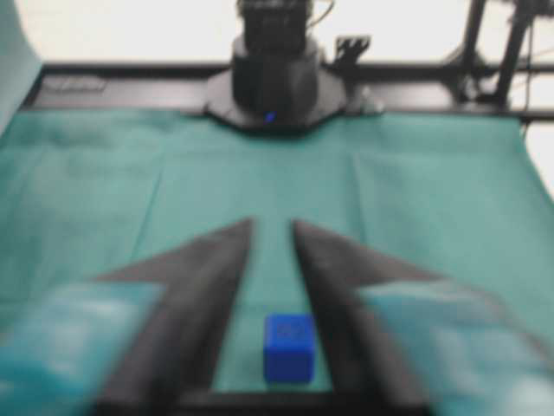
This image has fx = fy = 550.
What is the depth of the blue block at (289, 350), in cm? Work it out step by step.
Real span: about 5.6 cm
Edges: (289, 314), (289, 385)
Span in pixels = 385 - 314 = 71 px
Distance = focal length * real span / span in pixels = 550 * 5.6 / 71 = 43.4 cm
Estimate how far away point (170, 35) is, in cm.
114.7
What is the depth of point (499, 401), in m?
0.096
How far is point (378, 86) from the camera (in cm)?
86.8
